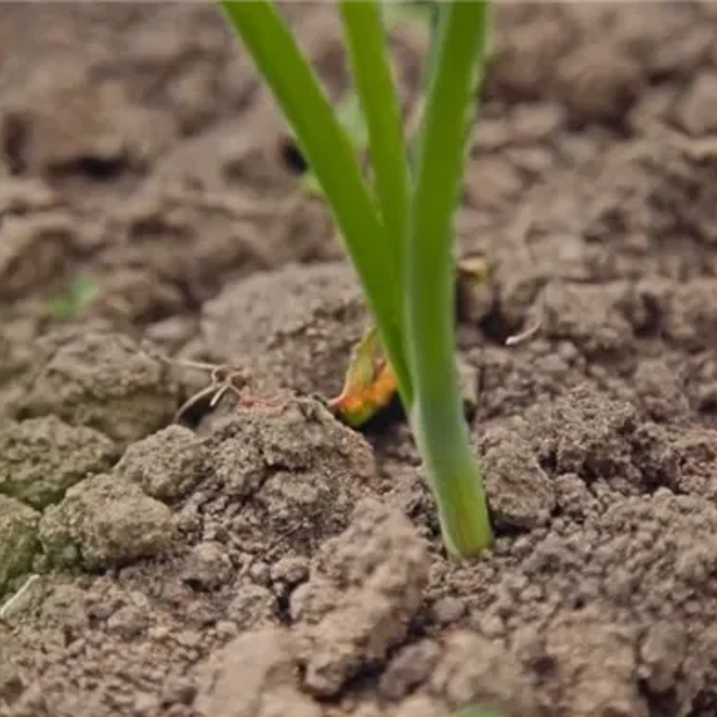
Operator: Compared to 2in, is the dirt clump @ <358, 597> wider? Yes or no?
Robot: No.
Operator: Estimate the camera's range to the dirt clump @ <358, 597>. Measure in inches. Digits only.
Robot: 19.9
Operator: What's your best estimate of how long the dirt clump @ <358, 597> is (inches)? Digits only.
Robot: 1.7
